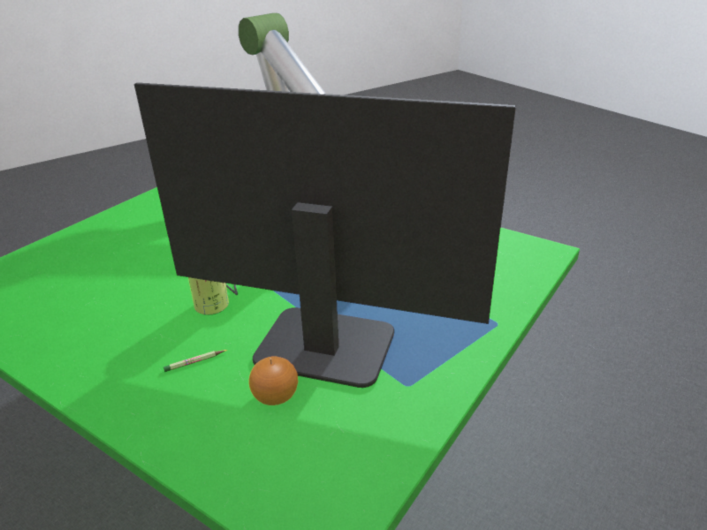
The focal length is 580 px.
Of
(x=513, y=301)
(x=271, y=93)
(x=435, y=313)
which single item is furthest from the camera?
(x=513, y=301)

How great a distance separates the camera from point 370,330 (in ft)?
3.418

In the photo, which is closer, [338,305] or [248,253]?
[248,253]

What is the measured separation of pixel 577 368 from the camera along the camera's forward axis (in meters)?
1.848

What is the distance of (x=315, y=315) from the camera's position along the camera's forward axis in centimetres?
95.2

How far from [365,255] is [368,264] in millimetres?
16

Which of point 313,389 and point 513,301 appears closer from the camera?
point 313,389

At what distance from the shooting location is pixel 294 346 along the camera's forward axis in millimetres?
1010

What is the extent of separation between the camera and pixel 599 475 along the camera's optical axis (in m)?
1.507

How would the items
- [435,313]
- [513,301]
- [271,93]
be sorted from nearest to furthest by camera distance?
[271,93] → [435,313] → [513,301]

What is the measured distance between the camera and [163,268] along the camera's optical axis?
125.9cm

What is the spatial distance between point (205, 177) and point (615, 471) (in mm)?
1291

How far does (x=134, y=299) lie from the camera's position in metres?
1.163

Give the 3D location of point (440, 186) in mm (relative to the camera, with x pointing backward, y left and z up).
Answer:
(-798, -120, 107)

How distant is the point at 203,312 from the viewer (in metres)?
1.103

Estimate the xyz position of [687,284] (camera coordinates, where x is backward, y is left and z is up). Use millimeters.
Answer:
(-2225, -1277, -76)

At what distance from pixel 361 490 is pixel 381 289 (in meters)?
0.301

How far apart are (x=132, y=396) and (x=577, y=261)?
194.3 centimetres

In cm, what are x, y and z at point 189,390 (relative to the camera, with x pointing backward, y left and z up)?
(-93.9, 26.5, -20.3)

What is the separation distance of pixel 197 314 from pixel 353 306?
0.300m

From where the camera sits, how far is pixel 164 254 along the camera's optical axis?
4.286 feet

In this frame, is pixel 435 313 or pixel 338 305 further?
pixel 338 305

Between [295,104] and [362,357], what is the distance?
430 millimetres
